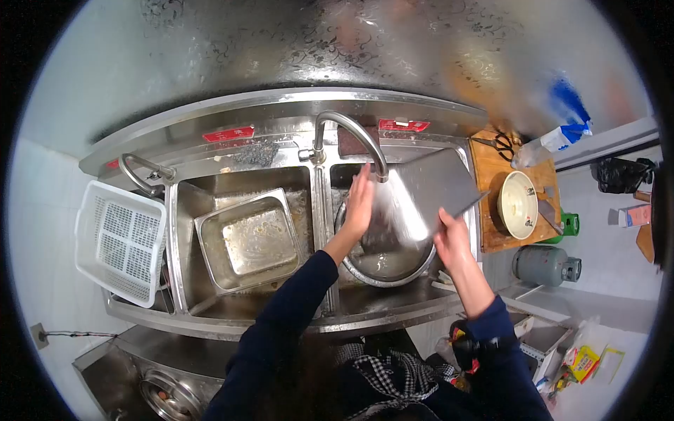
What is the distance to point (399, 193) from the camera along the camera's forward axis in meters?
0.389

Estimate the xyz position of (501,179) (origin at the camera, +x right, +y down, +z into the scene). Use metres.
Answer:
(0.558, -0.112, 0.576)

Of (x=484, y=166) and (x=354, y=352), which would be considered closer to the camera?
(x=354, y=352)

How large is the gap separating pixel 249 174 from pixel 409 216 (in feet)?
2.027

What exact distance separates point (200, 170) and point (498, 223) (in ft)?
3.079

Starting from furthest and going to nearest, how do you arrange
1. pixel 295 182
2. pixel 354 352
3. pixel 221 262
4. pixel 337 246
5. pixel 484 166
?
pixel 295 182, pixel 221 262, pixel 484 166, pixel 354 352, pixel 337 246

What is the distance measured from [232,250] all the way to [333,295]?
45.8 centimetres

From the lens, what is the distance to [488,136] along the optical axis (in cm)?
60.0

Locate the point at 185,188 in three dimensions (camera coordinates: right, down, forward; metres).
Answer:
(-0.463, -0.071, 0.542)

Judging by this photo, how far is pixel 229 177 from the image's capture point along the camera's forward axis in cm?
74.6

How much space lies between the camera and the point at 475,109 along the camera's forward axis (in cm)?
46.7

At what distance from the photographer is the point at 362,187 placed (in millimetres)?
412

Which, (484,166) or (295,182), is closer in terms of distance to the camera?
(484,166)

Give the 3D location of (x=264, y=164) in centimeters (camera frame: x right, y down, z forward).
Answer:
(-18.6, -11.8, 52.8)

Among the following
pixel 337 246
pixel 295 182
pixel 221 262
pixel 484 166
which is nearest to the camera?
pixel 337 246

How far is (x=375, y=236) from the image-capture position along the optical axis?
0.445 m

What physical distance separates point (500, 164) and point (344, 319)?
2.339 feet

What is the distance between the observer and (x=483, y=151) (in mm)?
587

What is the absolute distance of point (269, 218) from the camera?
2.537 ft

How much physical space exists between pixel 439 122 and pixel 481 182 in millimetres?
232

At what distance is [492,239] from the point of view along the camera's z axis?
556 millimetres

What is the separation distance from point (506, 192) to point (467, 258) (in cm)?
47.2

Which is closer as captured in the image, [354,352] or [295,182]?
[354,352]
